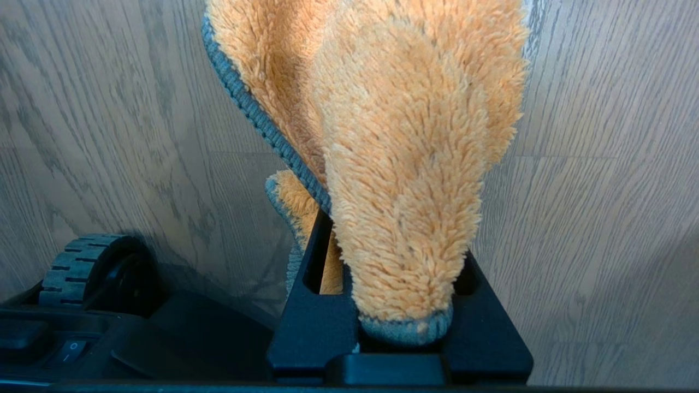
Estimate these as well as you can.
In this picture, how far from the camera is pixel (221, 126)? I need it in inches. 16.6 in
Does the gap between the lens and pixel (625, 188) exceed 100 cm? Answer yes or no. No
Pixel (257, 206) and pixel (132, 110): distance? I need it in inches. 7.2 in
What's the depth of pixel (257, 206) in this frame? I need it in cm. 46.7 cm
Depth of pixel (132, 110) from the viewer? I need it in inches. 16.4 in
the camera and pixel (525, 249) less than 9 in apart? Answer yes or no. No
